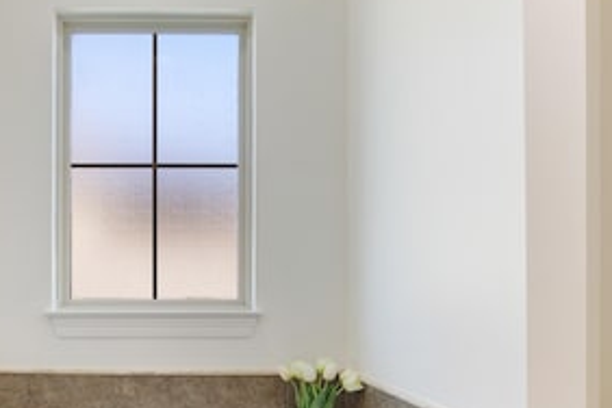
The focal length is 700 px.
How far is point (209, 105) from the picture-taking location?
2831mm

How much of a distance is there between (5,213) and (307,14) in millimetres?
1369

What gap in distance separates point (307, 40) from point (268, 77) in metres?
0.20

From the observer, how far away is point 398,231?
2197mm

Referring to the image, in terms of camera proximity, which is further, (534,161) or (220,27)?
(220,27)

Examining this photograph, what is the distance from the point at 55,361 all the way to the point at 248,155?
3.57 feet

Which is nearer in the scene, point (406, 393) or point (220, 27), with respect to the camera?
point (406, 393)

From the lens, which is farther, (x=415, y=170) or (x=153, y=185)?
(x=153, y=185)

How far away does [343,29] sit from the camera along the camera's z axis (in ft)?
9.31

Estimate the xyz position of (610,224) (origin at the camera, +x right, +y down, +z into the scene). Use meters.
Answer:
(1.17, 0.10, 3.03)

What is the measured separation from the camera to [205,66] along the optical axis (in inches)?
112

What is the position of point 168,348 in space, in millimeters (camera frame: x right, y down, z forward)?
(-523, 547, 2586)

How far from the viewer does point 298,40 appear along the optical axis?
2.80m

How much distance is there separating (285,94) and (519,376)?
1.62m

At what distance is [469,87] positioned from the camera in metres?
1.72

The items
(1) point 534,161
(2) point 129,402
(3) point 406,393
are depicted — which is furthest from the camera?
(2) point 129,402

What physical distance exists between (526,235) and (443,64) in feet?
1.97

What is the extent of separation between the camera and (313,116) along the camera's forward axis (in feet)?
9.13

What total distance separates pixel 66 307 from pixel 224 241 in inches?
26.4

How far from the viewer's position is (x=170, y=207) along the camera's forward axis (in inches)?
109

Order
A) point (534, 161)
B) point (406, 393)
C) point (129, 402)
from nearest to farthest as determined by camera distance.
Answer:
1. point (534, 161)
2. point (406, 393)
3. point (129, 402)

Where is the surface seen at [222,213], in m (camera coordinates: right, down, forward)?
(-0.34, 0.04, 2.80)

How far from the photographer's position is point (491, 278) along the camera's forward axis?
1576 mm
